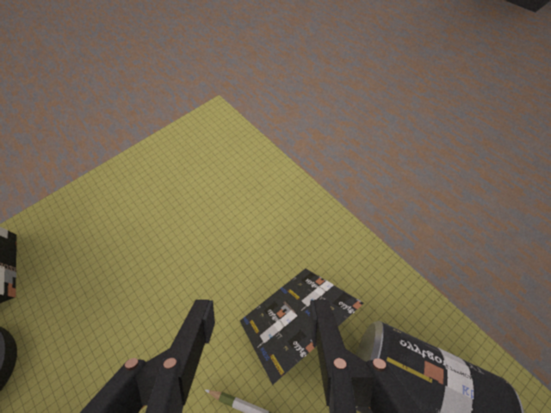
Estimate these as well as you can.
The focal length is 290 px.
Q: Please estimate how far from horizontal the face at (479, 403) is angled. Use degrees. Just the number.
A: 9
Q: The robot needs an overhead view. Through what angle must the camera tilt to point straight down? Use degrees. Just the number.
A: 28
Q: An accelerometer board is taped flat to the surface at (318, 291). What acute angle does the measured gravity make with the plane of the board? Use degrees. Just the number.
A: 39
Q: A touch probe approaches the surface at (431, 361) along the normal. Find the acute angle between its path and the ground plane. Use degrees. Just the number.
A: 58
